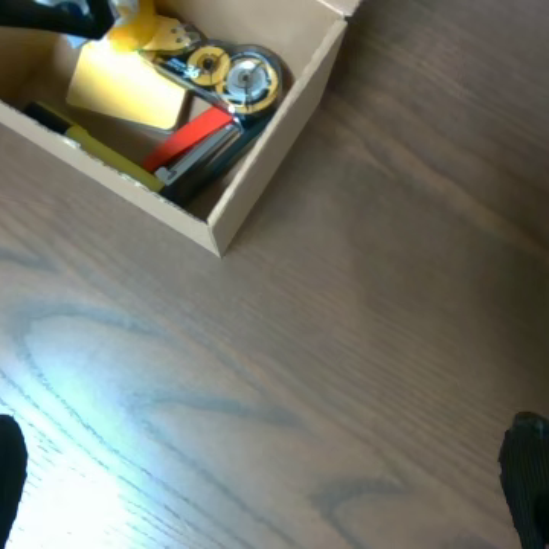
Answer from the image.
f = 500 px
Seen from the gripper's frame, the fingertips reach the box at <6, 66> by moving 0.165 m to the left, 0.061 m up and 0.273 m forward.
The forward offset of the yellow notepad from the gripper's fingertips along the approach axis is 0.287 m.
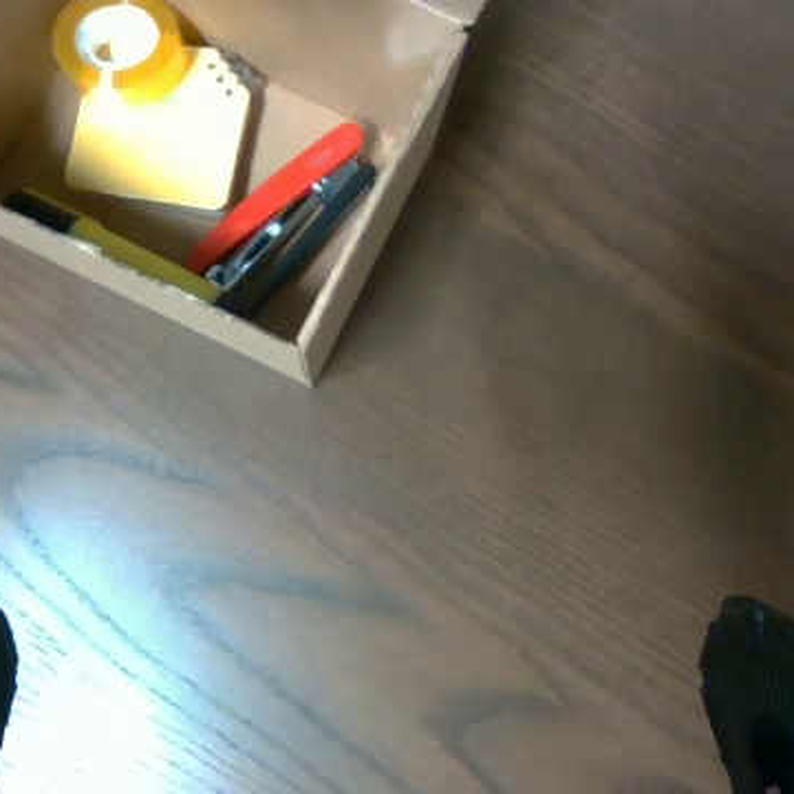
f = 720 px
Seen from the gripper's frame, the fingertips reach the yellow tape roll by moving 0.110 m to the left, 0.081 m up and 0.297 m forward.
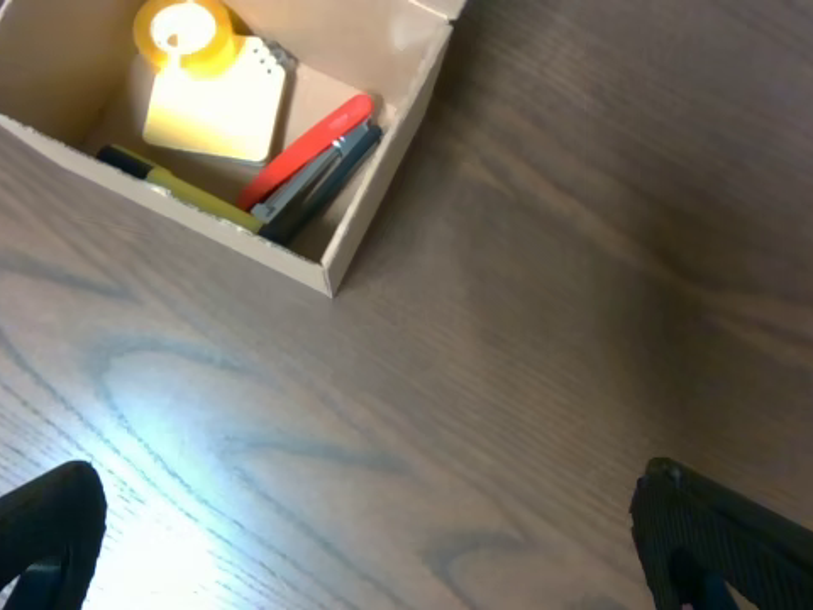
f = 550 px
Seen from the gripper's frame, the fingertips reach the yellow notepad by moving 0.095 m to the left, 0.035 m up and 0.280 m forward.
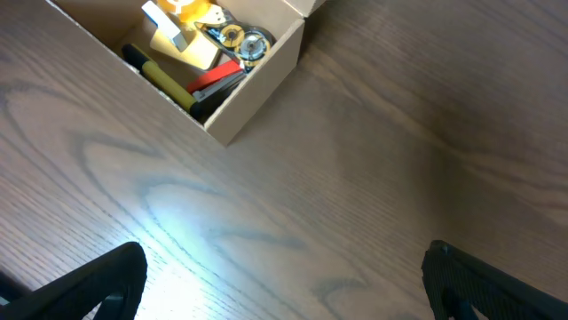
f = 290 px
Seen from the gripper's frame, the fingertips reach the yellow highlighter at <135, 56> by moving 0.169 m to the left, 0.042 m up and 0.273 m forward.
